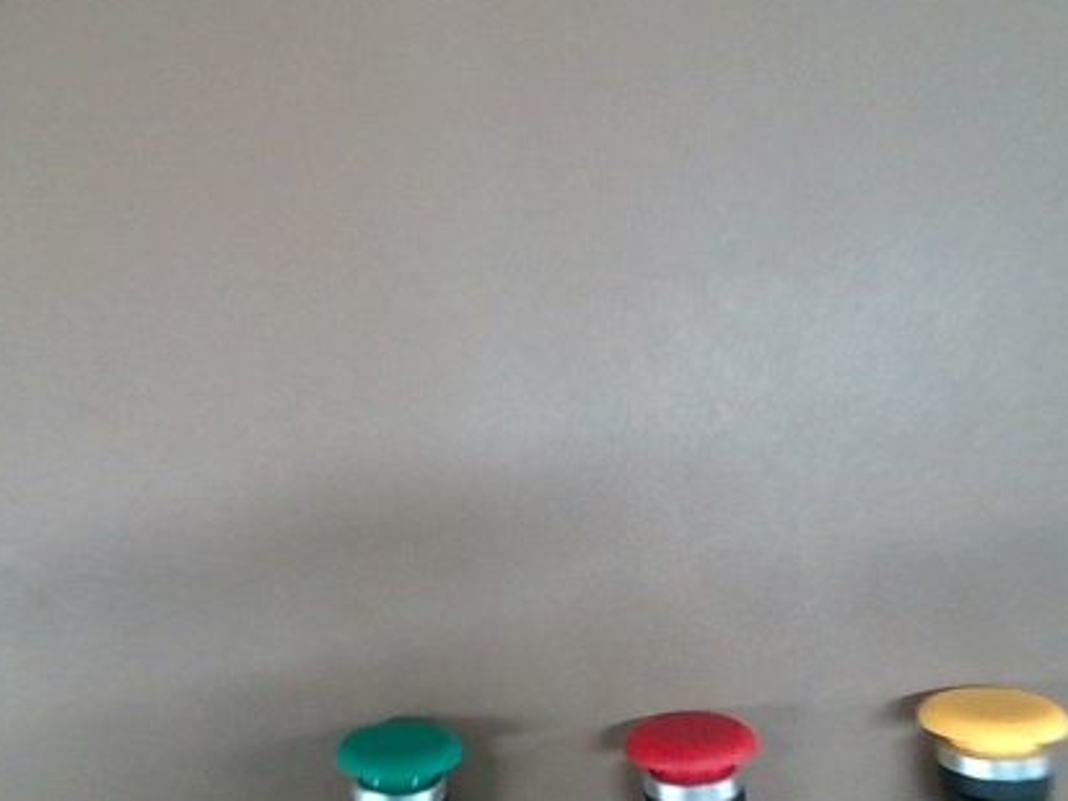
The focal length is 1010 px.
Prompt: Could you estimate how far the green button at column 400, row 755 is from the camera, in metres? Digits only.
Response: 0.300

Prompt: Determine whether the green button at column 400, row 755 is wider than 0.061 meters.
Response: No

